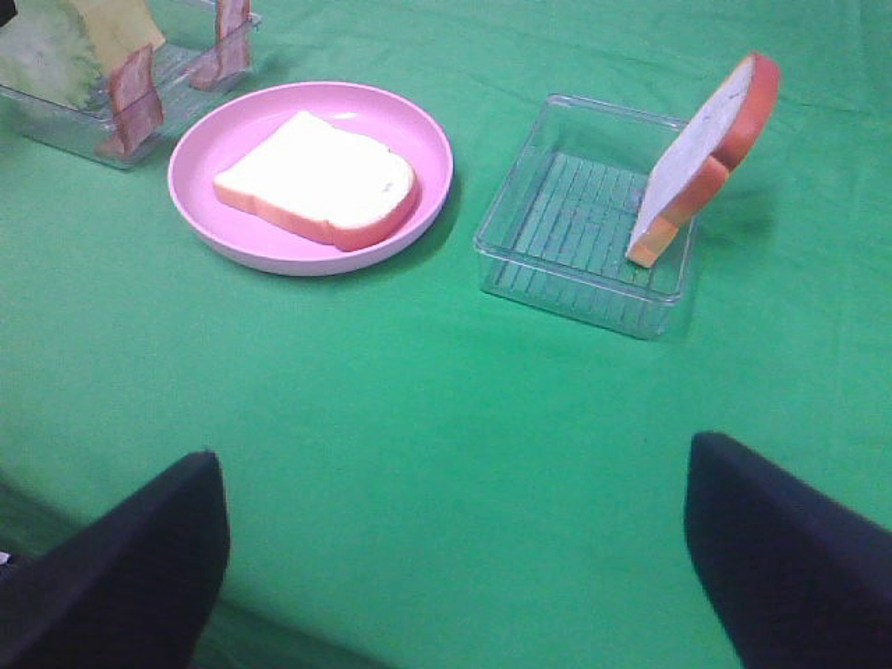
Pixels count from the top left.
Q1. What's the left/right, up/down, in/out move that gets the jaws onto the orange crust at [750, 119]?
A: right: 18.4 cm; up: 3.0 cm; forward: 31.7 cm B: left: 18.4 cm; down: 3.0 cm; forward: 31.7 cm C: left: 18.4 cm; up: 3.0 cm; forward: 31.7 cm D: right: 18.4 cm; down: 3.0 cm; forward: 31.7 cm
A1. A: right: 18.4 cm; up: 3.0 cm; forward: 31.7 cm

